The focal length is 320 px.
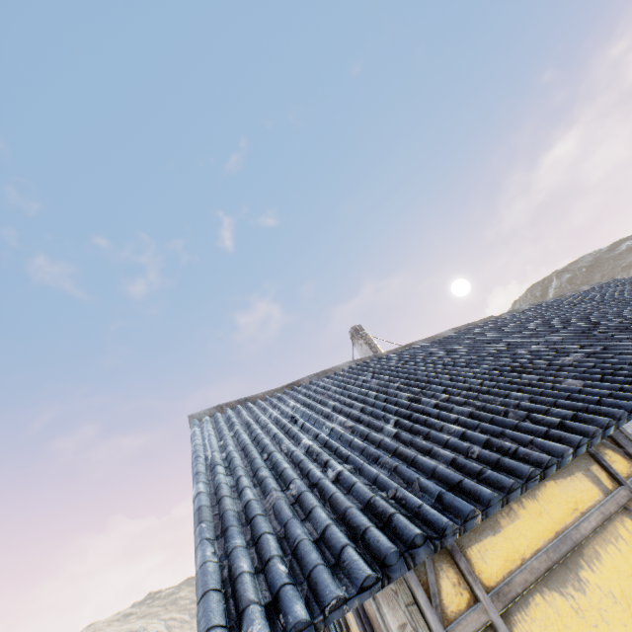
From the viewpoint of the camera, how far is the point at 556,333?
546cm

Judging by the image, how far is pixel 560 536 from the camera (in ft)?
7.93

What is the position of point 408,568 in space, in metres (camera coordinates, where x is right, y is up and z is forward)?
(0.50, -1.38, 1.72)

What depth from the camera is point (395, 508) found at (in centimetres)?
212

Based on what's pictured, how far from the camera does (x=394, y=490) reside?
224 centimetres

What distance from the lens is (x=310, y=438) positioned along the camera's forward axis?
362 centimetres

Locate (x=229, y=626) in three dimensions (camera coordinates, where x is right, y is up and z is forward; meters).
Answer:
(-0.43, -1.53, 1.56)

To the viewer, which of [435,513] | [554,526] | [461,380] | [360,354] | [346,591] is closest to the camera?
[346,591]

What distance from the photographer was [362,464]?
2.66m

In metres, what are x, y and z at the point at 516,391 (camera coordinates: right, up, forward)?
(2.20, -0.83, 3.46)

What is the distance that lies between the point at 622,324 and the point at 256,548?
607 centimetres

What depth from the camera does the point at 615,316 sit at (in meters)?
5.57

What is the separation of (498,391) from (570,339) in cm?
247

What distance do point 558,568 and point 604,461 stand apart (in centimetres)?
117

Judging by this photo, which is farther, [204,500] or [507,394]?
[507,394]

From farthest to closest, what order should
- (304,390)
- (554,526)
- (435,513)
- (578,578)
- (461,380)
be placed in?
(304,390) > (461,380) > (554,526) > (578,578) > (435,513)

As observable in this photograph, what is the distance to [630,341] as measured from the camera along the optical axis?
412 cm

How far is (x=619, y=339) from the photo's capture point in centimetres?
437

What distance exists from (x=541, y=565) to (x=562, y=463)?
0.75 m

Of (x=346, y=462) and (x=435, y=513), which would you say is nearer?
(x=435, y=513)

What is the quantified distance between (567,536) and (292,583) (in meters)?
2.18

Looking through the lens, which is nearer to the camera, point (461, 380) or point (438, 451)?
point (438, 451)

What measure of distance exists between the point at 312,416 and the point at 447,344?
393 cm
